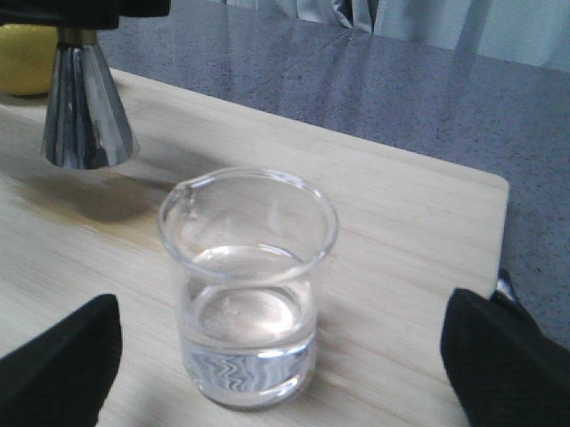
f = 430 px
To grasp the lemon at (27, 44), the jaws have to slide left.
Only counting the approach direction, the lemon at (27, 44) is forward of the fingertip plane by 194 millimeters.
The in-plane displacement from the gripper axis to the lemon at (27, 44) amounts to 160 millimeters left and 68 millimeters up.
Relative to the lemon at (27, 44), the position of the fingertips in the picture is lower.
